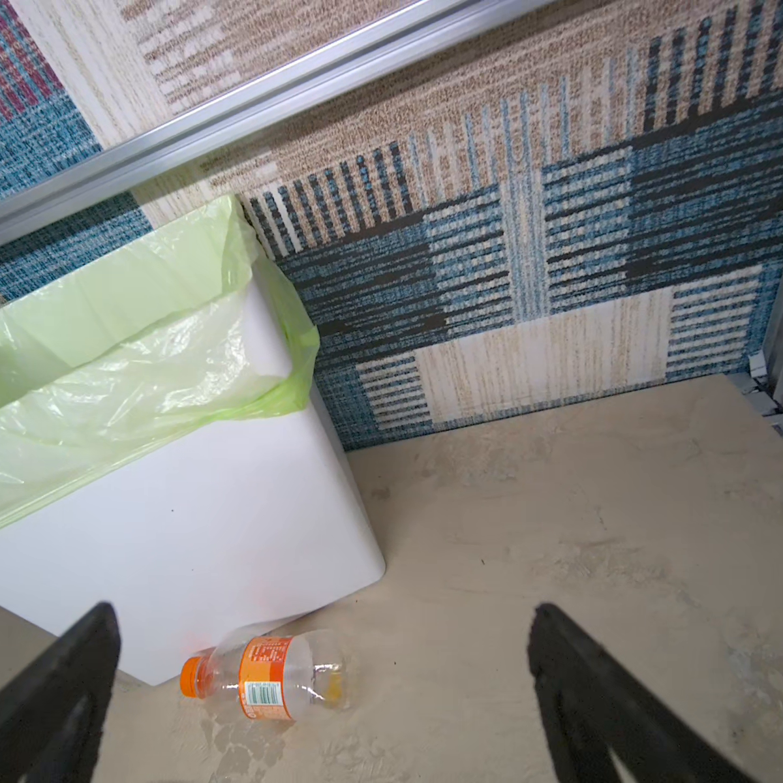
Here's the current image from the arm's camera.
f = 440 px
[INFO] the orange-labelled plastic bottle len: 147 millimetres
[INFO] the orange-labelled plastic bottle camera depth: 352 millimetres
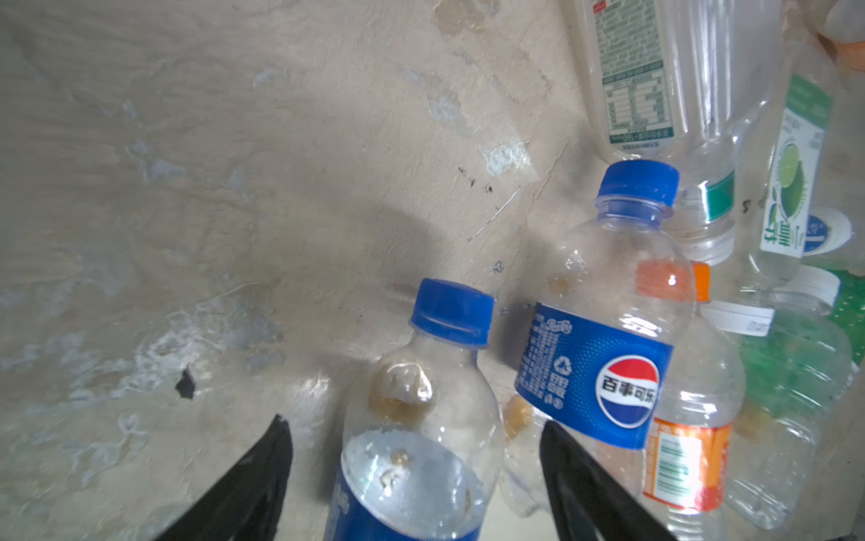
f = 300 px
[INFO] the blue cap at 452,314 len: 30 millimetres
[INFO] the blue-capped bottle at 614,309 camera depth: 124 millimetres
